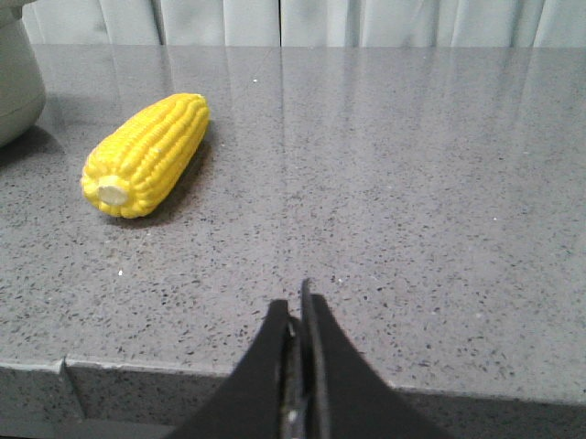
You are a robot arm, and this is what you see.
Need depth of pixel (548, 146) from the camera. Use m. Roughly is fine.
0.38 m
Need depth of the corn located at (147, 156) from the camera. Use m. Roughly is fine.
0.27 m
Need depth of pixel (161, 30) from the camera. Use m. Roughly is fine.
0.74 m
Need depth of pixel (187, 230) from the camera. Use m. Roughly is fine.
0.28 m
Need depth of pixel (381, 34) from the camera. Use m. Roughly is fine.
0.71 m
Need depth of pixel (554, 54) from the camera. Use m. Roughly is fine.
0.66 m
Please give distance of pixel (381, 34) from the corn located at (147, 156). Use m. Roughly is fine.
0.55 m
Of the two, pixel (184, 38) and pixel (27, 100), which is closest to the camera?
Pixel (27, 100)
